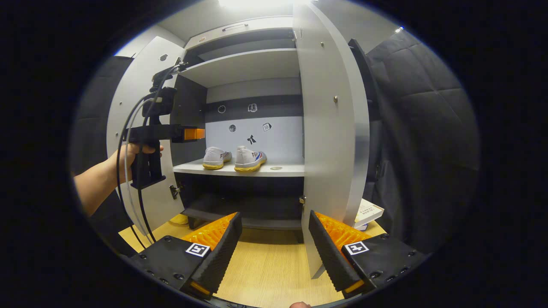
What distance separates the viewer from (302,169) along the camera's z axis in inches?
14.77

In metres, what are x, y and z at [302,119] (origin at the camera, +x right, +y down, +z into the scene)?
(0.123, -0.195, 0.595)

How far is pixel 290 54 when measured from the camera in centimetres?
34.6

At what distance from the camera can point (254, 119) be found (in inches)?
24.05

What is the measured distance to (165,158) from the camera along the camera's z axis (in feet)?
1.168

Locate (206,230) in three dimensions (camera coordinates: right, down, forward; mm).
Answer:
(-59, 71, 92)

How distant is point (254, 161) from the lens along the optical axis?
1.155ft

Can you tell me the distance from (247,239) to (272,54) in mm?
766

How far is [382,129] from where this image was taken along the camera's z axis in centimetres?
75.4

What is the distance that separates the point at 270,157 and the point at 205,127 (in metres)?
0.385

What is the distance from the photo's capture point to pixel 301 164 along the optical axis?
0.451 meters

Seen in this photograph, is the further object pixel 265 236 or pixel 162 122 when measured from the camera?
pixel 265 236

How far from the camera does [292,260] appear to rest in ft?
1.029

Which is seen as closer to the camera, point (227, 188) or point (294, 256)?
point (294, 256)

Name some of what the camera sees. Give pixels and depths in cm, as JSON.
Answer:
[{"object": "shoe cabinet", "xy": [252, 64], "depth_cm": 41.7}]

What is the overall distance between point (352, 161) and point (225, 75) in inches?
25.06

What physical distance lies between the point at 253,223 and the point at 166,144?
417 millimetres

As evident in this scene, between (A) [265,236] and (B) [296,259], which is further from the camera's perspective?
(A) [265,236]
